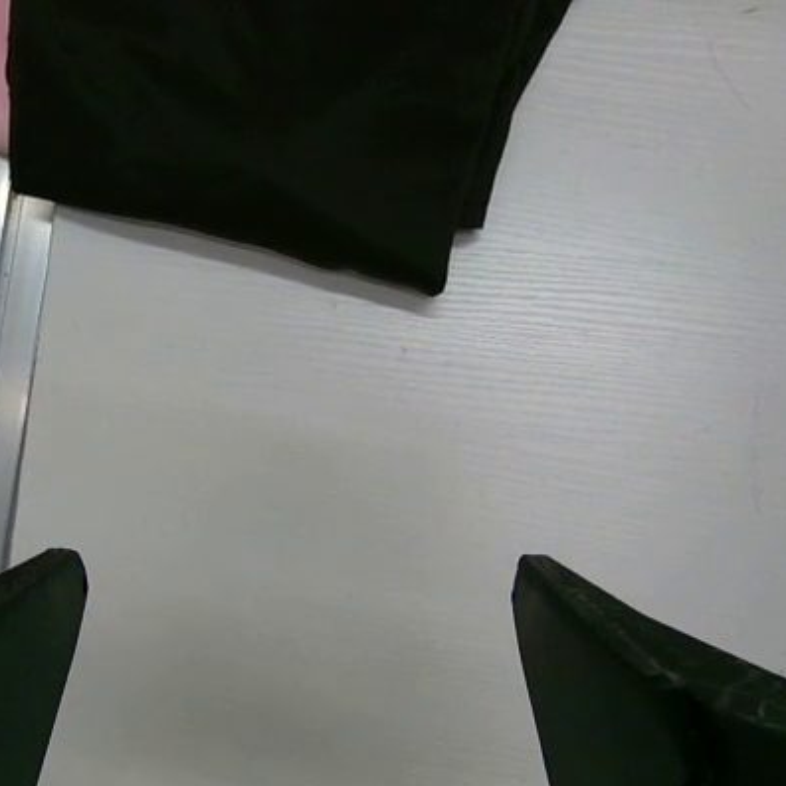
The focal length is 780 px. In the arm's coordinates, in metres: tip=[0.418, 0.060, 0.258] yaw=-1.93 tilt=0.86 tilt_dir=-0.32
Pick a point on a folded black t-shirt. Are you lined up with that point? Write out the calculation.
Folded black t-shirt: pixel (268, 119)
Where the gripper would land if lowered straight down: (336, 504)
Offset right in the picture ≈ -0.029 m
Offset up in the picture ≈ 0.177 m
Picture right, in the arm's axes = (cos(yaw), sin(yaw)) = (cos(-1.93), sin(-1.93)) = (-0.352, -0.936)
Picture up, in the arm's axes = (-sin(yaw), cos(yaw)) = (0.936, -0.352)
Move = offset right × picture right + offset up × picture up = -0.029 × (-0.352, -0.936) + 0.177 × (0.936, -0.352) = (0.176, -0.035) m
Target = tip + move = (0.418, 0.060) + (0.176, -0.035) = (0.594, 0.025) m
Length of the move = √(0.176² + (-0.035)²) = 0.179 m
Lined up (within 0.02 m)? 0.179 ≥ 0.02, so no
